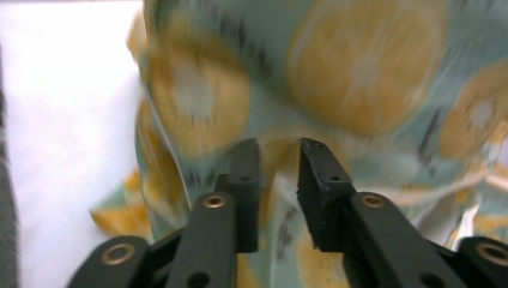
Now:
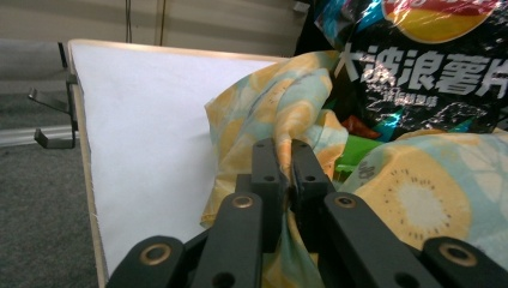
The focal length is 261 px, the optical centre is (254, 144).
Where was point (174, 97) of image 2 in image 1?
[111, 36]
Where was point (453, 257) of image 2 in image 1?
on the gripper
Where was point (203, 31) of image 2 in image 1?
out of view
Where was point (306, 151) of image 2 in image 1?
on the gripper
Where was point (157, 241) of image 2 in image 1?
on the gripper
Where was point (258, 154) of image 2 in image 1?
on the gripper
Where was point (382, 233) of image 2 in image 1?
on the gripper
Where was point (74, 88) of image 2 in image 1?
out of view
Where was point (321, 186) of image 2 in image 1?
on the gripper
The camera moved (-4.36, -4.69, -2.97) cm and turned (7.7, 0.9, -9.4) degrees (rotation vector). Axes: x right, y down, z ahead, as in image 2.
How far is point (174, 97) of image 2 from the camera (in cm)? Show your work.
Same point in image 1: (111, 36)
Lens distortion: small
With the camera's turn undone = (111, 36) rotated by (-7.7, -0.9, 9.4) degrees = (129, 53)
Parallax in x = 129 - 174 = -45 px
Pixels from centre = 129 - 254 = -125 px
Depth = (focal length * move right - pixels from centre * move ahead) / parallax = (261 * (-4.36) - (-125) * (-2.97)) / (-45) = (-1137.96 - 371.25) / (-45) = -1509.21 / (-45) = 33.5 cm
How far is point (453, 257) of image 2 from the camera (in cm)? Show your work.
Same point in image 1: it moves with the camera, so can't triangulate
Depth by eye: about 5.4 cm
